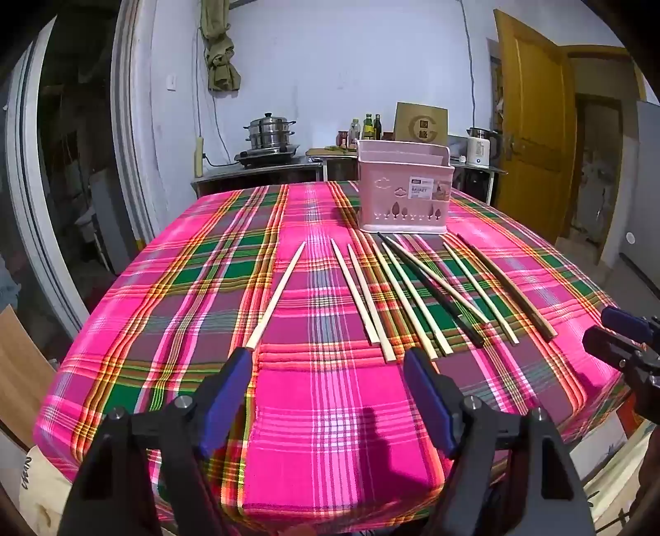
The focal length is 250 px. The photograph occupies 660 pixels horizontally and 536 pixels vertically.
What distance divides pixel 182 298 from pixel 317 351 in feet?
0.566

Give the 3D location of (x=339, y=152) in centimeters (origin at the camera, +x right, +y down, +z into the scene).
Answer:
(6.7, -68.9, 121.2)

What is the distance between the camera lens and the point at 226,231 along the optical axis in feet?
1.345

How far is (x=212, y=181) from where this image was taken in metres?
1.301

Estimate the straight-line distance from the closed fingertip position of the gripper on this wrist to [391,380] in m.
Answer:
0.068

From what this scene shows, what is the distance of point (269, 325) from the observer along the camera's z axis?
219 millimetres

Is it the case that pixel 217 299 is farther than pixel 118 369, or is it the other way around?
pixel 217 299

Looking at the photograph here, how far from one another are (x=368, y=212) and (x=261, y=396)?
11.76 inches

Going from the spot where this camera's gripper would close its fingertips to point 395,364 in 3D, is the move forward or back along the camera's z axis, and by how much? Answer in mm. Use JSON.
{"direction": "forward", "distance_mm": 48}

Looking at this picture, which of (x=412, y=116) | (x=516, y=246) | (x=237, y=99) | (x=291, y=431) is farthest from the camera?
(x=237, y=99)

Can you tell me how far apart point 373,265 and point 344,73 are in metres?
1.662

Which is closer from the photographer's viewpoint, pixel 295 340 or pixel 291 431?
pixel 291 431

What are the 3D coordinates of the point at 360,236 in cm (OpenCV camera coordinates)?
(4.9, -6.8, 36.5)

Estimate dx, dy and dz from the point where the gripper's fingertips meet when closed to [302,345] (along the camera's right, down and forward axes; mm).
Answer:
(-19, 15, 69)

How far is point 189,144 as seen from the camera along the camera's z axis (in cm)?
108.0

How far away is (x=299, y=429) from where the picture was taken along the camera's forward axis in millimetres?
139

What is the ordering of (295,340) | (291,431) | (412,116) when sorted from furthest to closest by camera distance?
1. (412,116)
2. (295,340)
3. (291,431)

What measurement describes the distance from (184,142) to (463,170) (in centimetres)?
172.1

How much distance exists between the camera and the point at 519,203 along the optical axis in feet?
4.285

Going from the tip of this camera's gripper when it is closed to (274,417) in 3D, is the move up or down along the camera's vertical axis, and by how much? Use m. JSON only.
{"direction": "down", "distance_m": 0.052}

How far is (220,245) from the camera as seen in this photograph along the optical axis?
14.29 inches

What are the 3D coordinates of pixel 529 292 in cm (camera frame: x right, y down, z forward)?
(24.9, 1.1, 23.8)

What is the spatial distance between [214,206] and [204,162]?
0.986 metres

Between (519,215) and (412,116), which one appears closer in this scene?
(412,116)

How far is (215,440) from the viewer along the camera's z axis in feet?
0.213

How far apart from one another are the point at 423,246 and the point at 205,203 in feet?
1.784

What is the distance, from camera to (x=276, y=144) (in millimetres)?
1272
